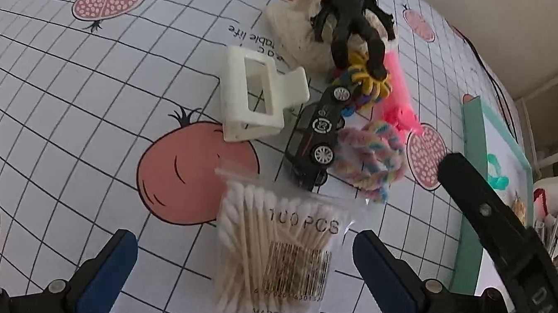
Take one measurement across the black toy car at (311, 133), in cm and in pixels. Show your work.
Real size ~ 2.4 cm
Opposite edges: (294, 128), (336, 141)
Size in pixels = sqrt((336 - 294)**2 + (141 - 128)**2) = 44 px
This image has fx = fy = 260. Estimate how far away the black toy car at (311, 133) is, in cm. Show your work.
Distance = focal length * real size / size in pixels = 260 * 2.4 / 44 = 14.2 cm
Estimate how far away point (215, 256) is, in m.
0.132
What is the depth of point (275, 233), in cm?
11.4
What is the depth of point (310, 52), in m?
0.162
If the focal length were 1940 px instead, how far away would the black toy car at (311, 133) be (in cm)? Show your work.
Distance = focal length * real size / size in pixels = 1940 * 2.4 / 44 = 105.8 cm
